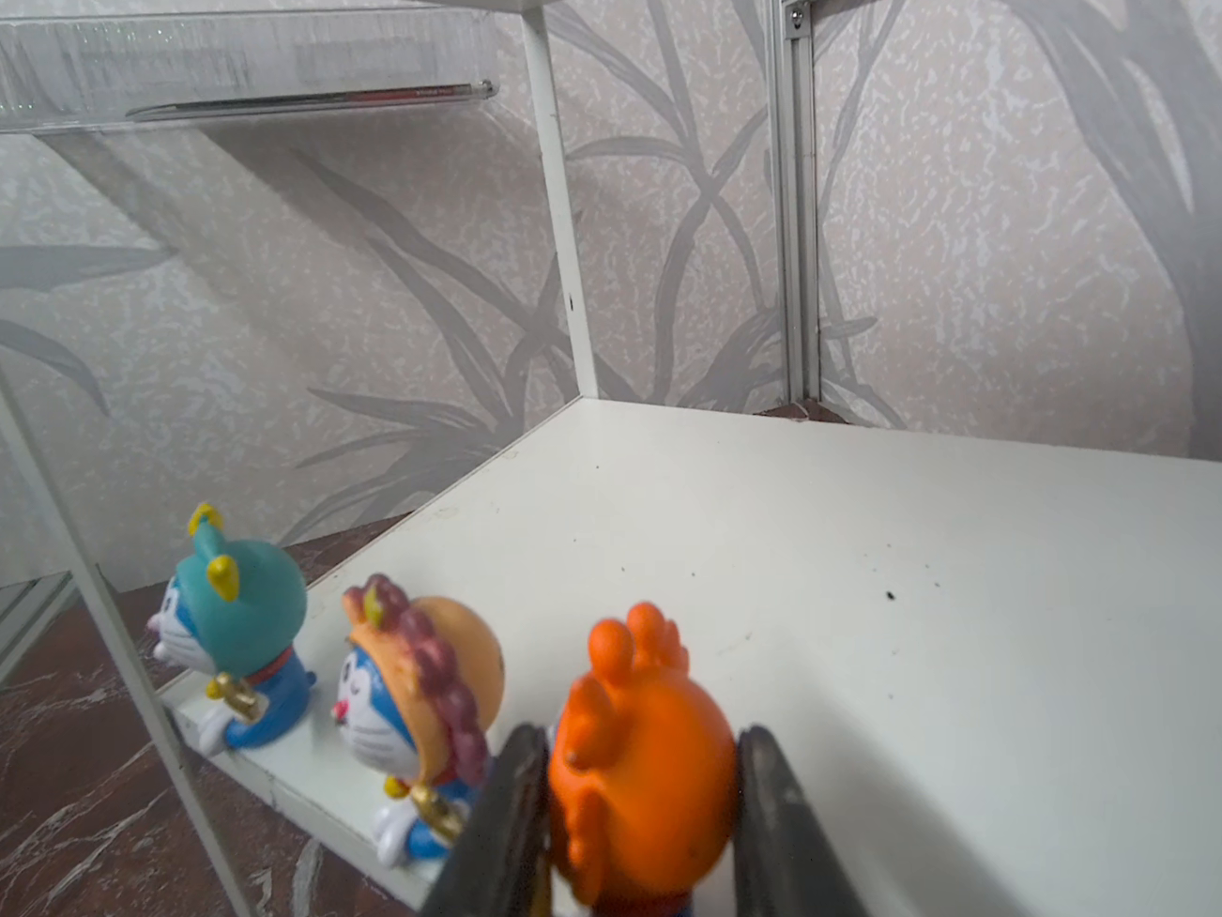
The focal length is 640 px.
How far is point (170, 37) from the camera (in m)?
0.49
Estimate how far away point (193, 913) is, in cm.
28.2
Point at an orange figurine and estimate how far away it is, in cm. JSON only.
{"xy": [646, 745], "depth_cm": 8.0}
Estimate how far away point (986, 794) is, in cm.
11.3
